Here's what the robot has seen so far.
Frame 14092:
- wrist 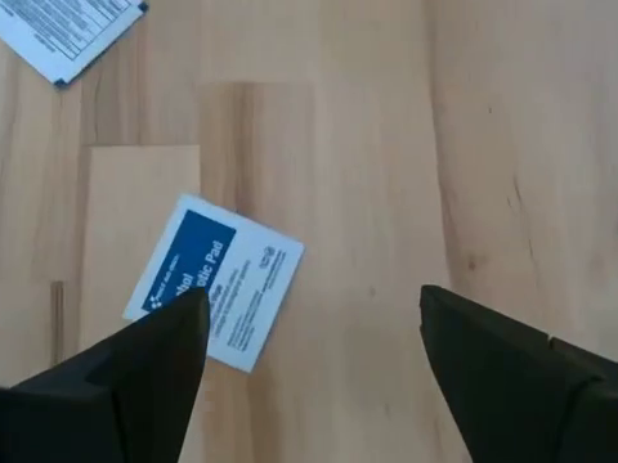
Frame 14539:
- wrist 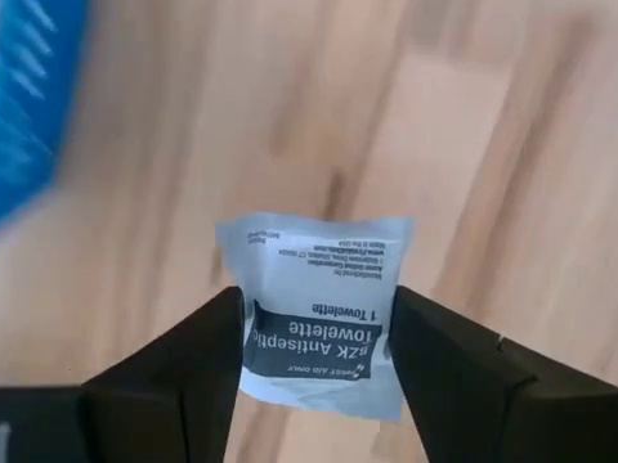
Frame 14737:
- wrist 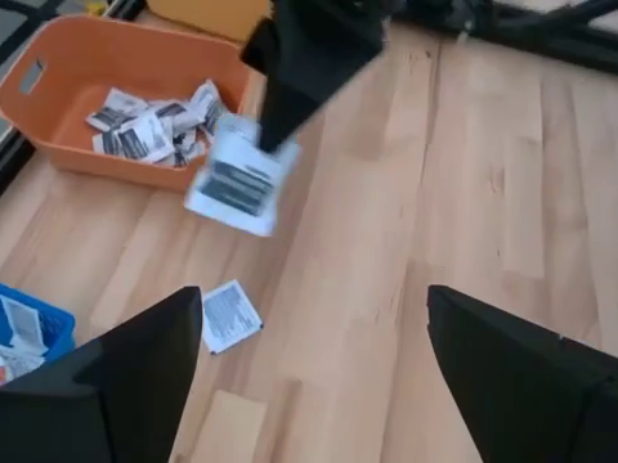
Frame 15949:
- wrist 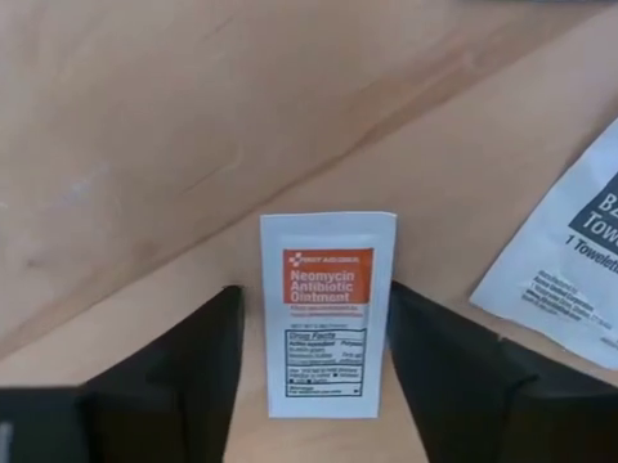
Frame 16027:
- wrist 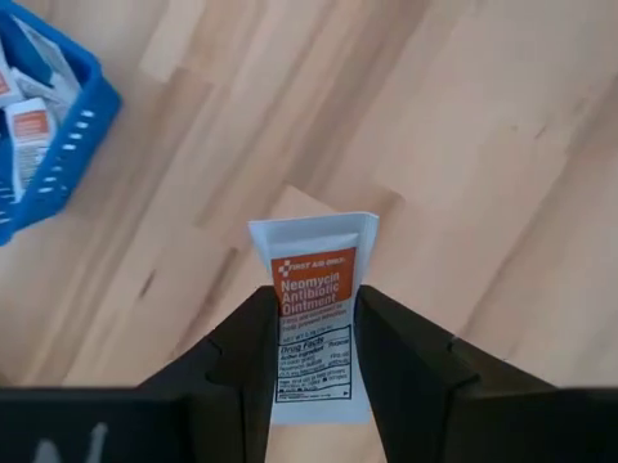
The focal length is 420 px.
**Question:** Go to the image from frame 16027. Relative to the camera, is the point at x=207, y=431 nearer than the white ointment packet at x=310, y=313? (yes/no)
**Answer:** yes

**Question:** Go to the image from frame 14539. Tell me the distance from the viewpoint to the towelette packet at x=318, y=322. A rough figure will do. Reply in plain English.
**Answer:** I'd say 105 mm.

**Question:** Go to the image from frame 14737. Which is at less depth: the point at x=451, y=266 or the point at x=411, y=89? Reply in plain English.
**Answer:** The nearer one is the point at x=451, y=266.

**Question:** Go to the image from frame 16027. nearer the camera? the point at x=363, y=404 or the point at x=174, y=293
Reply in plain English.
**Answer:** I'd say the point at x=363, y=404.

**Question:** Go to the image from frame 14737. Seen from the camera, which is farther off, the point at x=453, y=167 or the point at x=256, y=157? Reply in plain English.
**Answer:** The point at x=453, y=167 is further.

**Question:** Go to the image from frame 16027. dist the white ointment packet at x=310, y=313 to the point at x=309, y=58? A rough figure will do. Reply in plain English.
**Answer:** The distance is about 191 mm.

